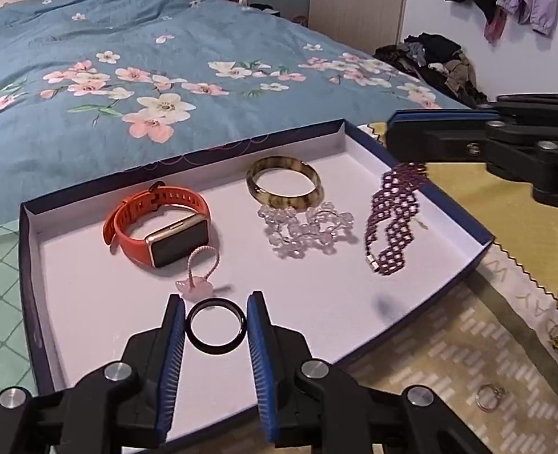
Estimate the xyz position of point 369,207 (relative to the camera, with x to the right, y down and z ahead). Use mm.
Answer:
(76, -15, 286)

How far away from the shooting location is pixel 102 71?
61.2 centimetres

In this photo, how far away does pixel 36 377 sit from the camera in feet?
0.391

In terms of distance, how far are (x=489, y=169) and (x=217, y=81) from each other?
0.662 meters

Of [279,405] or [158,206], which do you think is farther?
[158,206]

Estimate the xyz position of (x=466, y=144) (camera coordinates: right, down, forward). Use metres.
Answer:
(0.075, -0.031, 0.121)

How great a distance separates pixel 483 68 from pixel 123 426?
1906 millimetres

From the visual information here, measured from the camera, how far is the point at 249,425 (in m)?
0.153

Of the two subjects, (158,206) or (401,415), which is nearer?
(401,415)

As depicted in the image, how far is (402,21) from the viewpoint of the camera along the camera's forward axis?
1720 mm

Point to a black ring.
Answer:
[216, 325]

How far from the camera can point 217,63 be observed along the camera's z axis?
799 millimetres

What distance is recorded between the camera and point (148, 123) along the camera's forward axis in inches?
17.84

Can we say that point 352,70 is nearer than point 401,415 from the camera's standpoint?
No

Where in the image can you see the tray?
[51, 292]

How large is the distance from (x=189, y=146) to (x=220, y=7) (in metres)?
1.225

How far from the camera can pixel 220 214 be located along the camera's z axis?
256mm

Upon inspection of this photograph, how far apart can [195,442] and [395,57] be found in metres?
1.843

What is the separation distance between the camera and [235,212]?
25.9cm

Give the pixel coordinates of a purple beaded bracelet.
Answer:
(390, 218)
